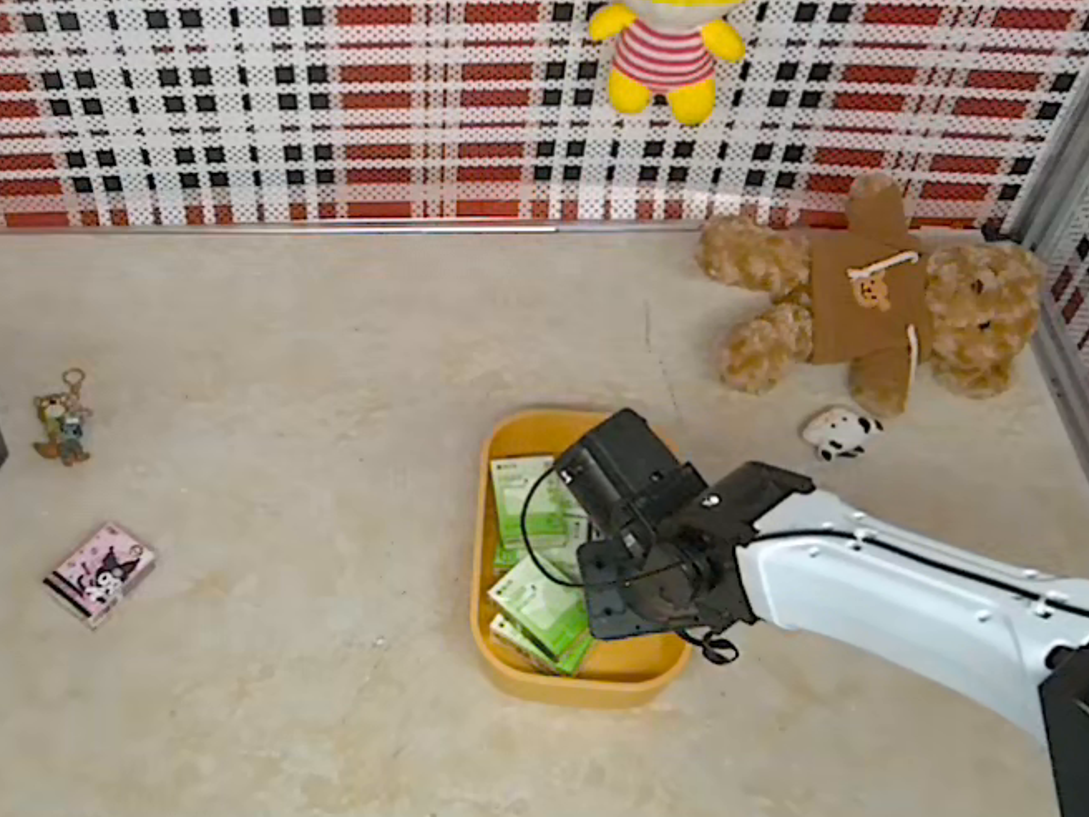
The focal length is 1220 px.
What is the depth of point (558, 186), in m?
1.28
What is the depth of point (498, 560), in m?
0.97
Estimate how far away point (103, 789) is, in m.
0.89
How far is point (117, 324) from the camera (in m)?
1.18
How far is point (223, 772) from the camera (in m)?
0.90
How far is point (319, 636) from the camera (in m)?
0.96
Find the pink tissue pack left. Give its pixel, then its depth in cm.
(108, 565), 97.1 cm
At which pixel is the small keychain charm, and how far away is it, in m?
(65, 434), 1.070 m
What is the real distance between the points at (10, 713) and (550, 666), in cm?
40.8
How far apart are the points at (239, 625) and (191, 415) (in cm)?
21.5
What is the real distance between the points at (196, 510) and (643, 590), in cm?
44.2
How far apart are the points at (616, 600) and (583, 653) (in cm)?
11.2
